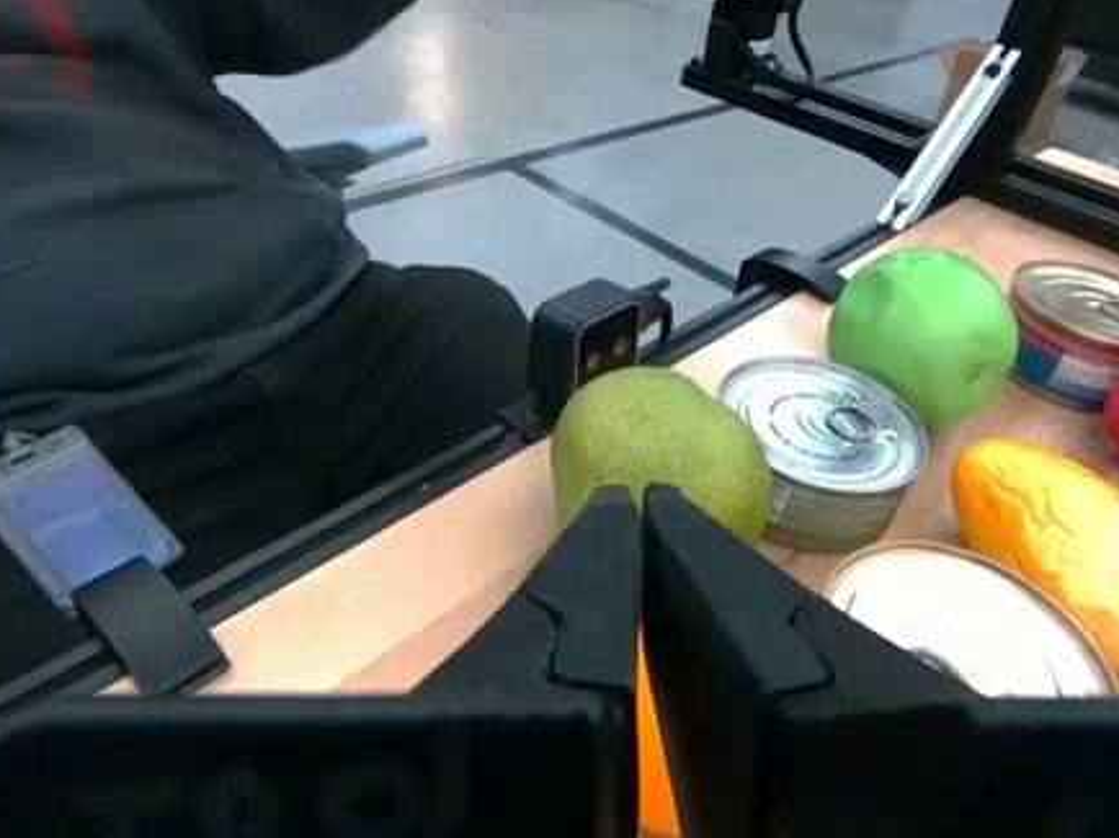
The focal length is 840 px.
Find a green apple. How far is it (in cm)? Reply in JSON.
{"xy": [921, 326], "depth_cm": 36.2}
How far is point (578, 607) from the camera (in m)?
0.071
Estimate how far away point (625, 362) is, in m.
0.386
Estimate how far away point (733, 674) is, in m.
0.065
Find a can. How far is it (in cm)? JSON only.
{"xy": [841, 434], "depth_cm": 33.8}
